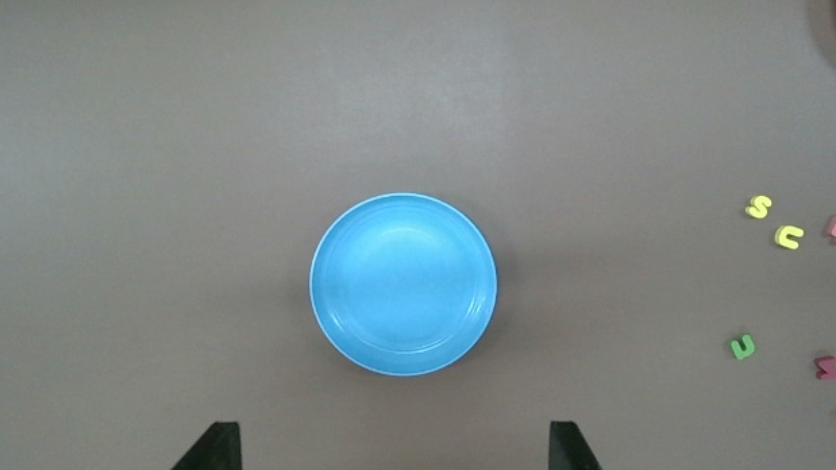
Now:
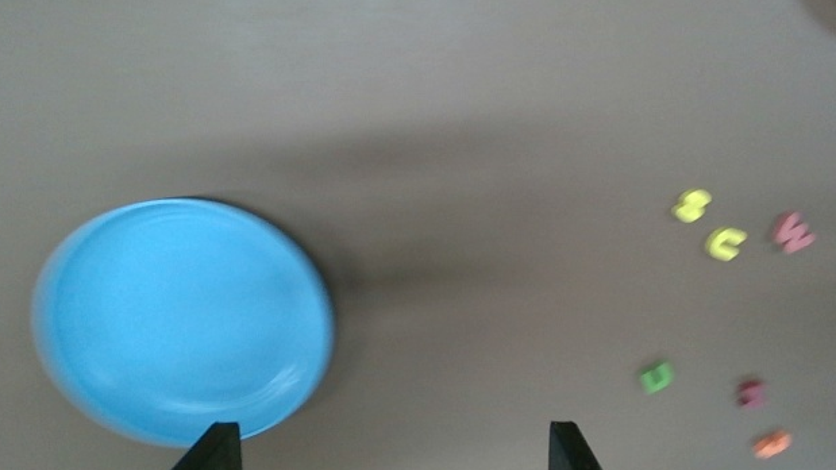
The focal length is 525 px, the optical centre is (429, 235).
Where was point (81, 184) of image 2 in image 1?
[339, 188]
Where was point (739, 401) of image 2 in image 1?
[816, 374]
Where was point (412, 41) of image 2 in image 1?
[556, 95]
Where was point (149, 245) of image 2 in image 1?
[378, 229]
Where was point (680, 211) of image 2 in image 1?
[751, 211]
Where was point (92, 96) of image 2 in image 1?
[354, 132]
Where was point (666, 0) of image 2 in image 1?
[728, 65]
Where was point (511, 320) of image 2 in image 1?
[625, 294]
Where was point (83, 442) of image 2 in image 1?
[311, 377]
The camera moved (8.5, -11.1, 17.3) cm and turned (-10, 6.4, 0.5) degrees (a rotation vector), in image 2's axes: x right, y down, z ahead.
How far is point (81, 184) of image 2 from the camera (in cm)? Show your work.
In image 1: (339, 188)
Lens distortion: small
Corrected for the turn = (339, 188) rotated by (10, -6.4, -0.5) degrees = (272, 92)
Parallax in x = 272 - 81 = 191 px
Pixels from centre = 272 - 429 = -157 px
Depth = (focal length * move right - pixels from centre * move ahead) / parallax = (525 * 8.5 - (-157) * 17.3) / 191 = (4462.5 - (-2716.1)) / 191 = 7178.6 / 191 = 37.6 cm
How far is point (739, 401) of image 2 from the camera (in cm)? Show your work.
In image 1: (816, 374)
Lens distortion: small
Corrected for the turn = (816, 374) rotated by (10, -6.4, -0.5) degrees = (724, 270)
Parallax in y = 270 - 401 = -131 px
Pixels from centre = 270 - 235 = 35 px
Depth = (focal length * move down - pixels from centre * move ahead) / parallax = (525 * (-11.1) - 35 * 17.3) / (-131) = (-5827.5 - 605.5) / (-131) = -6433 / (-131) = 49.1 cm
